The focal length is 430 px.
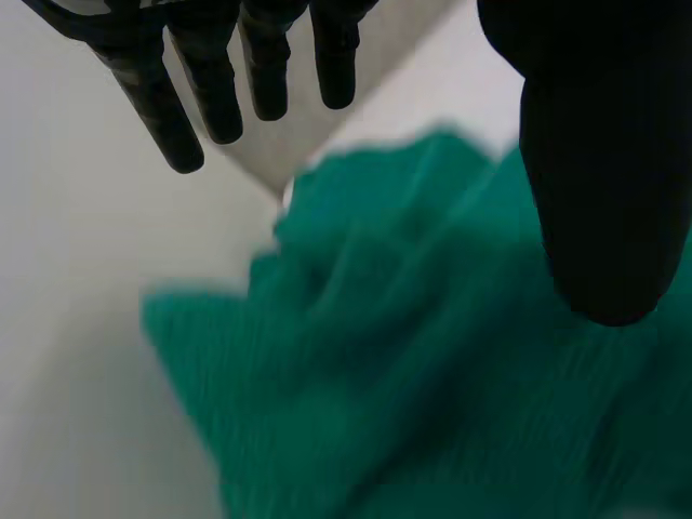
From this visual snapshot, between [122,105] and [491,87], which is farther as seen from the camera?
[122,105]

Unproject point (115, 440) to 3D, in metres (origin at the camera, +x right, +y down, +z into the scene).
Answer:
(-0.121, 0.092, 0.219)

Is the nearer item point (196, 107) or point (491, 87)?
point (491, 87)

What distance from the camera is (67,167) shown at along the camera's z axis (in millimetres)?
306

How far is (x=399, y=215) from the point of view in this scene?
0.247 meters

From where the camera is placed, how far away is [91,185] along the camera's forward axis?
30.9cm

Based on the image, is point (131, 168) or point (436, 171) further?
point (131, 168)

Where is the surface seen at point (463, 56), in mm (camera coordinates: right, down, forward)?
(111, -197, 402)

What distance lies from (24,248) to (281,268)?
151 mm

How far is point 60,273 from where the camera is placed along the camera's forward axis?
25.2 cm

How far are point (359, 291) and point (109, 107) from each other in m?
0.335

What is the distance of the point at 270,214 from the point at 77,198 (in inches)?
8.93

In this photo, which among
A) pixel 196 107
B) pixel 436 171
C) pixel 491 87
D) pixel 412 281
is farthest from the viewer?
pixel 196 107

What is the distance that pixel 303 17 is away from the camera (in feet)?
1.637

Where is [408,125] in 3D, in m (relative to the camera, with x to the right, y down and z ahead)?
(0.057, -0.128, 0.396)

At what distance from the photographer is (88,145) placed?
33.6cm

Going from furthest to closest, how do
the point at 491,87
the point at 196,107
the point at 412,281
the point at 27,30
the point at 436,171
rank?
the point at 196,107
the point at 27,30
the point at 491,87
the point at 436,171
the point at 412,281

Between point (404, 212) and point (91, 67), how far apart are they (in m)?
0.377

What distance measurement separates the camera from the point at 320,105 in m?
0.550

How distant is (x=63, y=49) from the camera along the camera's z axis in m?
0.411

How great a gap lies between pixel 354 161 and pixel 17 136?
253 millimetres

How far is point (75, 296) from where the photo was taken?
0.817 ft

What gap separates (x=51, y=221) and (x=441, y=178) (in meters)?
0.248
